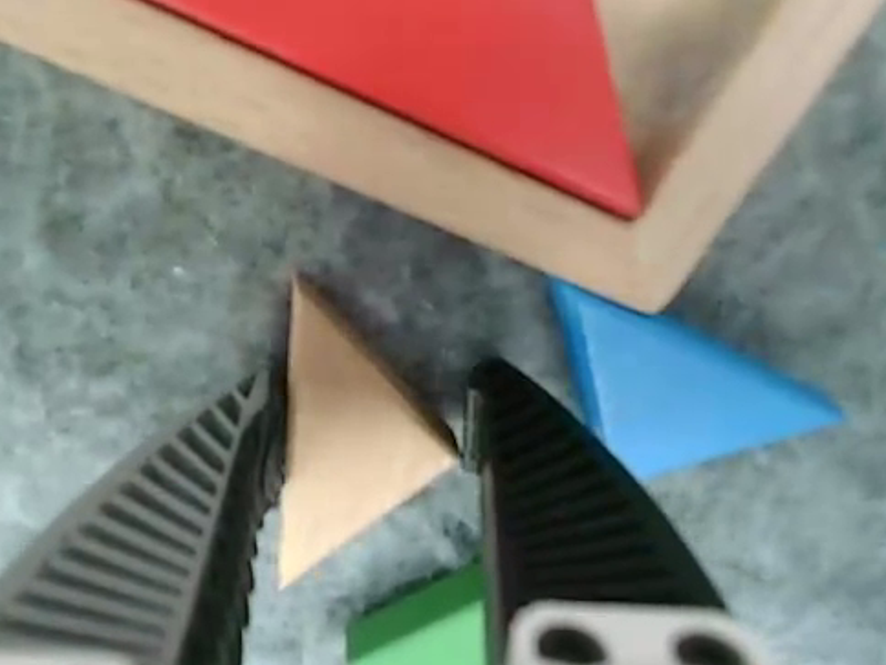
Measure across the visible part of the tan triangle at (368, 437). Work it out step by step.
True size ≈ 2.3 cm
Opposite edges: (287, 433), (450, 441)
Size in the image = √((450 − 287)² + (441 − 433)²) = 163 px
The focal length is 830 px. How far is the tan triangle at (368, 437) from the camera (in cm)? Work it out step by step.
Distance = focal length × true size ÷ size in the image = 830 × 2.3 ÷ 163 = 11.7 cm
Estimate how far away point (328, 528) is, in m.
0.12
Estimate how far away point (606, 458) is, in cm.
10.0
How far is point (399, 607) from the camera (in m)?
0.14
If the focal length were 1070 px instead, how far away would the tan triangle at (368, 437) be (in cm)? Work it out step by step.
Distance = focal length × true size ÷ size in the image = 1070 × 2.3 ÷ 163 = 15.1 cm
